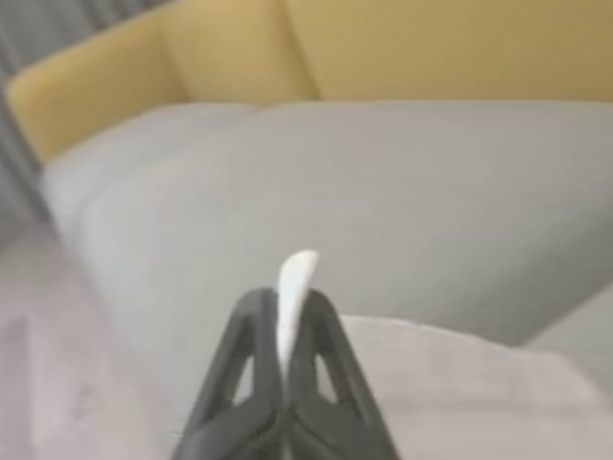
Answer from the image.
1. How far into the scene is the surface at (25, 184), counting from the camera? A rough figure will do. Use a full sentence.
The surface at (25, 184) appears at a camera distance of 3.4 meters.
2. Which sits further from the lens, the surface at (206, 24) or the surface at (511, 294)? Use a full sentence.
Of the pair the surface at (511, 294) and the surface at (206, 24), the one farther out is the surface at (206, 24).
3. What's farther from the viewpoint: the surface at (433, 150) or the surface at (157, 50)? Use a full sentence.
Comparing the surface at (157, 50) and the surface at (433, 150), the more distant object is the surface at (157, 50).
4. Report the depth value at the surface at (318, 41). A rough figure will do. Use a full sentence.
The distance from the camera to the surface at (318, 41) is 1.5 meters.
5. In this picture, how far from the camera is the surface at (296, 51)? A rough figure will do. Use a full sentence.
From the look of it, the surface at (296, 51) is 1.6 meters from the camera.
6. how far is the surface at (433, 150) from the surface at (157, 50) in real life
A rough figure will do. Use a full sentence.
The surface at (157, 50) and the surface at (433, 150) are 2.0 meters apart.
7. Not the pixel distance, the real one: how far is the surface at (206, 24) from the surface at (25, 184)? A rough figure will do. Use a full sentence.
The estimated distance from the surface at (25, 184) to the surface at (206, 24) is 1.7 meters.
